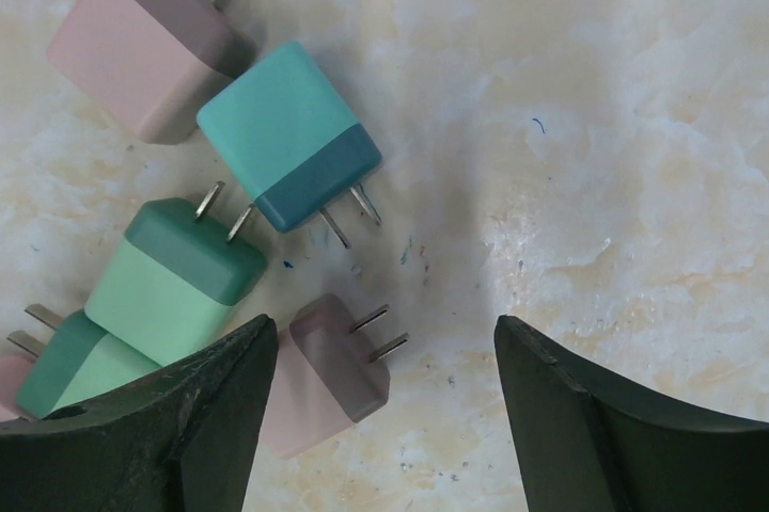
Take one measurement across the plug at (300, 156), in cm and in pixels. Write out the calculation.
Physical span ≈ 4.0 cm
Edges: (250, 195), (354, 116)
Span in the image = √((354 - 250)² + (195 - 116)²) = 131 px
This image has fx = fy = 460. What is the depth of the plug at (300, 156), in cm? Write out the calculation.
Distance = focal length · physical span / span in the image = 460 · 4.0 / 131 = 14.0 cm
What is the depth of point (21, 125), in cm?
16.3
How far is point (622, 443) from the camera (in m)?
0.068
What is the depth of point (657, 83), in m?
0.160
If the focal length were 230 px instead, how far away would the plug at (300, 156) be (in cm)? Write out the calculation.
Distance = focal length · physical span / span in the image = 230 · 4.0 / 131 = 7.0 cm
